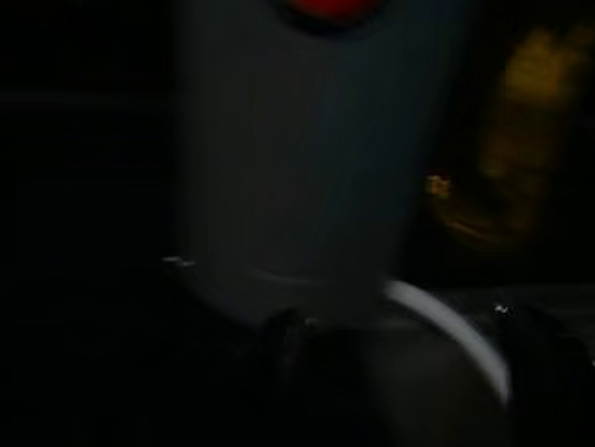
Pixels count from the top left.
Depth estimate for the spot at <554, 116>, please. Answer: approximately 317 millimetres
Which is nearer in depth, the grey thermos near <326, 88> or the spot at <416, 344>? Answer: the grey thermos near <326, 88>
Find the depth of the spot at <218, 25>. Answer: approximately 199 millimetres
Is it the spot at <185, 147> or the spot at <305, 30> that's farther from the camera? Answer: the spot at <185, 147>
Give me the range from the camera to the spot at <322, 67>. Answer: approximately 200 millimetres
